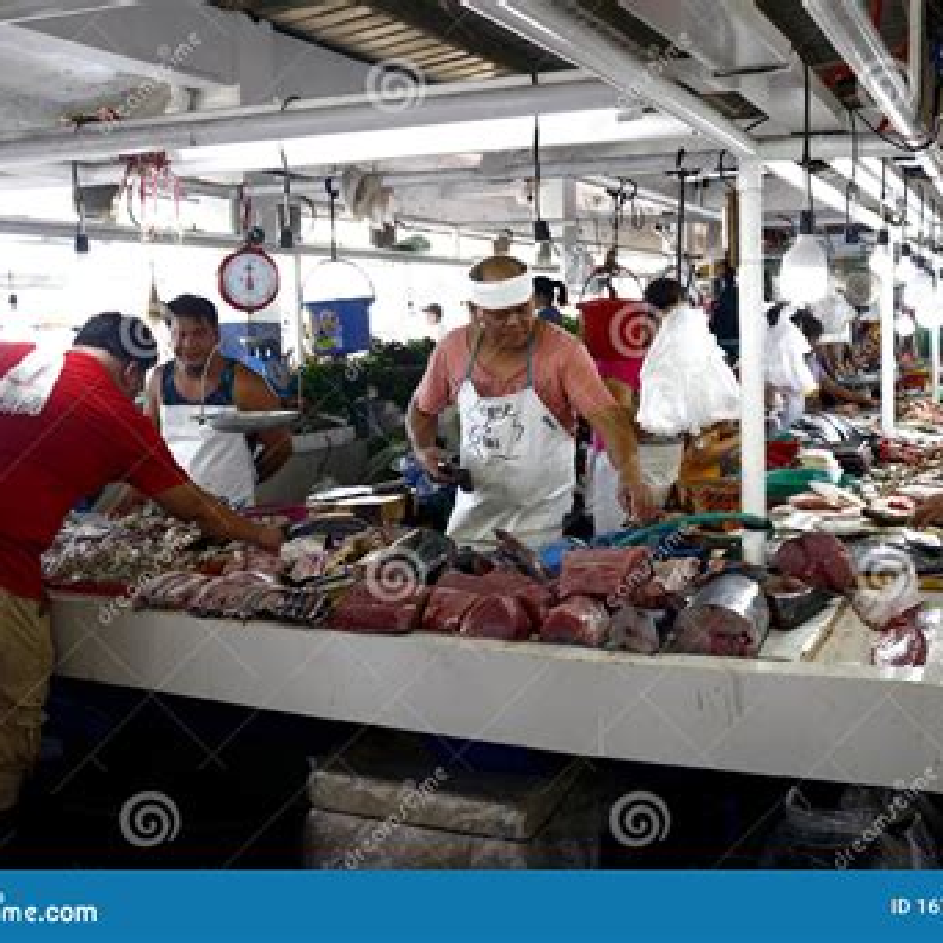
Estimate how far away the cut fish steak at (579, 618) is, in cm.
295.5
